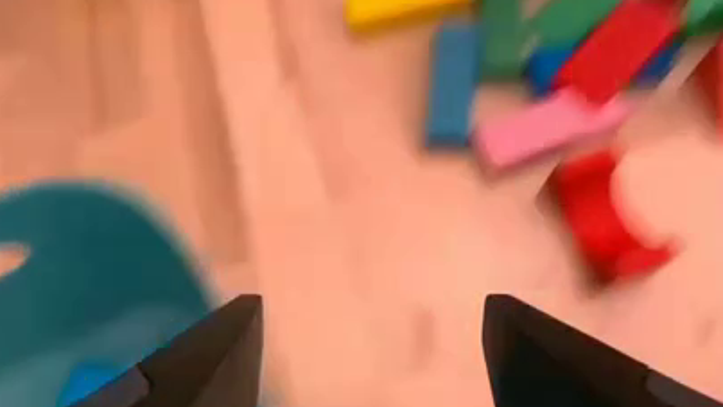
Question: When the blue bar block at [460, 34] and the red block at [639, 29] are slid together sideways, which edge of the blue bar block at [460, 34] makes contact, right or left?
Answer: right

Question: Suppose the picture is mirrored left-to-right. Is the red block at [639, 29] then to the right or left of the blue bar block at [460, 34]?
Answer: left

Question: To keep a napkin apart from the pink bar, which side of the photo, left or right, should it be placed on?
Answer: left

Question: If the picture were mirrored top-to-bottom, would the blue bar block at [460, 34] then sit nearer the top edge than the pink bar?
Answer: no

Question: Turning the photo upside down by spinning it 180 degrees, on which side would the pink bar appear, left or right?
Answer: left

